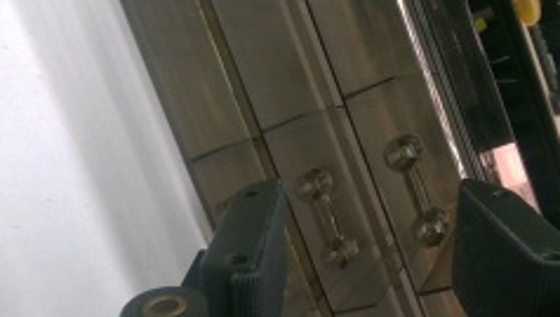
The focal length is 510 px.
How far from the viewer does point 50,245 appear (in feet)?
0.48

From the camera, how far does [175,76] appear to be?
0.20 m

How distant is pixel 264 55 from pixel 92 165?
0.07m

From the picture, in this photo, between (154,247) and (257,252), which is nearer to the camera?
(257,252)

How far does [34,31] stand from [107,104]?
0.100ft

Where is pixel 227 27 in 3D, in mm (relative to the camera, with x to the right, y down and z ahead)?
(-18, -46, 184)

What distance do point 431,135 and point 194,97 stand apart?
89 millimetres

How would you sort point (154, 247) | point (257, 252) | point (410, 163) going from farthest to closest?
point (154, 247) > point (410, 163) > point (257, 252)

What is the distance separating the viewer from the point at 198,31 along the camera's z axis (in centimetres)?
19.0

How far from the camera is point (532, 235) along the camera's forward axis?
0.07 m

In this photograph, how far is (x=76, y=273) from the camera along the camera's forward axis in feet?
0.49

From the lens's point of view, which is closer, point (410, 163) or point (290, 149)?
point (410, 163)

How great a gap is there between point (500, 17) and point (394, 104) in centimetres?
93.7

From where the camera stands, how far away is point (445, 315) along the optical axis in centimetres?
16.5

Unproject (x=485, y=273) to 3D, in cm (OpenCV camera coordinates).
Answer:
(3.5, 1.9, 8.3)

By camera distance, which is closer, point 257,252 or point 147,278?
point 257,252

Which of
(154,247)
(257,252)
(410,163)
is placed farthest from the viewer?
(154,247)

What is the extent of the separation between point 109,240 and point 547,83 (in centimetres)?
101.6

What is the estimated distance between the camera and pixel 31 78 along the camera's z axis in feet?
0.52

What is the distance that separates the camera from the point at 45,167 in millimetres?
153

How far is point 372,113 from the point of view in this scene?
0.541 feet

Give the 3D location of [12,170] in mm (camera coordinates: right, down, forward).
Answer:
(-73, 3, 145)

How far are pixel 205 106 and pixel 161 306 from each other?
0.13 metres
